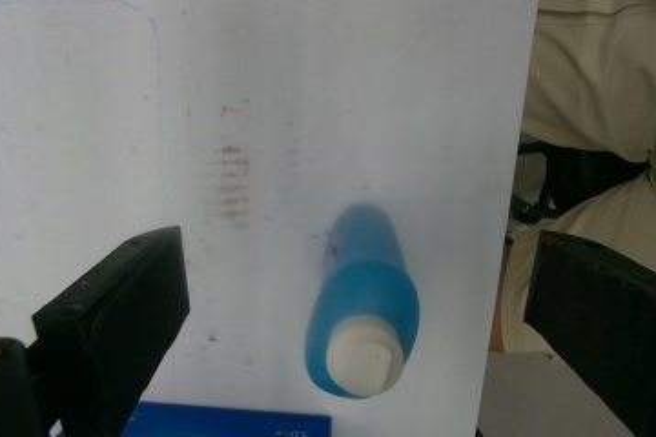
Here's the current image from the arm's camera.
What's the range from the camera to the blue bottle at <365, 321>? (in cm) 16.6
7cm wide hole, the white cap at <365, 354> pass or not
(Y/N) Y
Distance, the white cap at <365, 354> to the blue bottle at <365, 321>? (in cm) 1.5
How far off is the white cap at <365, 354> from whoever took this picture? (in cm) 15.6
